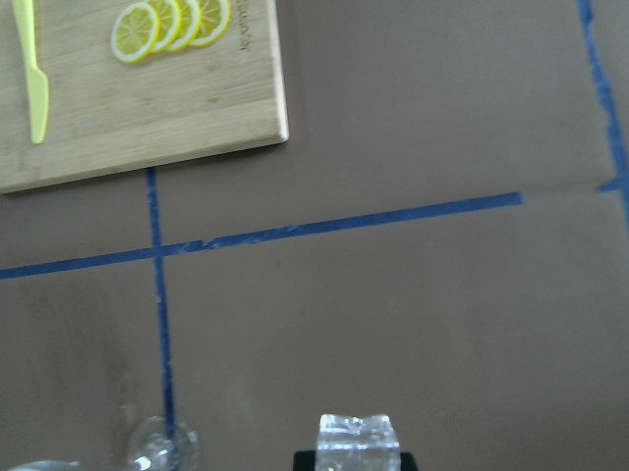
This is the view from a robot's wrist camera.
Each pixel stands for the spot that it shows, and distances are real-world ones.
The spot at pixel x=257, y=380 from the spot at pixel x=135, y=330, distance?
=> The 3D distance between the spot at pixel x=257, y=380 and the spot at pixel x=135, y=330 comes to 130 mm.
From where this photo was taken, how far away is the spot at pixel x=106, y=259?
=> The spot at pixel x=106, y=259 has a depth from the camera of 446 mm.
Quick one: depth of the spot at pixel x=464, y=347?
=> The spot at pixel x=464, y=347 is at a depth of 354 mm.
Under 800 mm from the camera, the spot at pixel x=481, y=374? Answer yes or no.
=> yes
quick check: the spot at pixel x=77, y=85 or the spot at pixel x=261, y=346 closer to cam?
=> Measured from the camera, the closer of the spot at pixel x=77, y=85 and the spot at pixel x=261, y=346 is the spot at pixel x=261, y=346.
